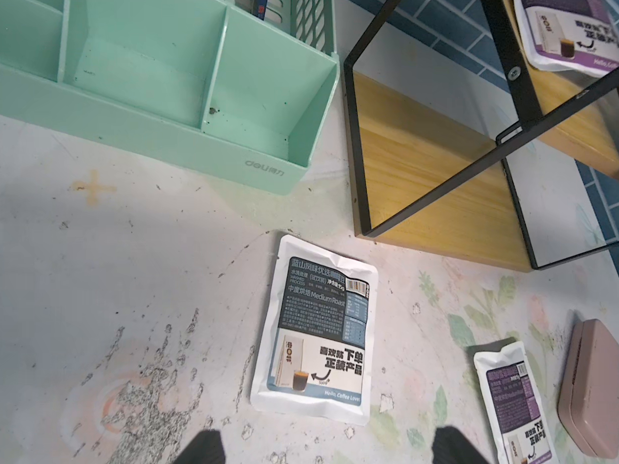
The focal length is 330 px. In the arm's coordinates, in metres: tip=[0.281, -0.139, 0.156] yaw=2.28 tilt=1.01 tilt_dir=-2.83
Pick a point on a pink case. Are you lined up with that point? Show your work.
Pink case: at (592, 386)
Going straight down, the gripper lands at: (204, 419)
Gap right in the picture ≈ 0.431 m
Gap up in the picture ≈ 0.024 m
Picture right, in the arm's axes = (cos(yaw), sin(yaw)) = (cos(2.28), sin(2.28)) = (-0.651, 0.759)
Picture up, in the arm's axes = (-sin(yaw), cos(yaw)) = (-0.759, -0.651)
Move = gap right × picture right + gap up × picture up = 0.431 × (-0.651, 0.759) + 0.024 × (-0.759, -0.651) = (-0.299, 0.312) m
Target = tip + move = (0.281, -0.139) + (-0.299, 0.312) = (-0.018, 0.173) m
Distance to move = √((-0.299)² + 0.312²) = 0.432 m
Lined up (within 0.02 m)? 0.432 ≥ 0.02, so no
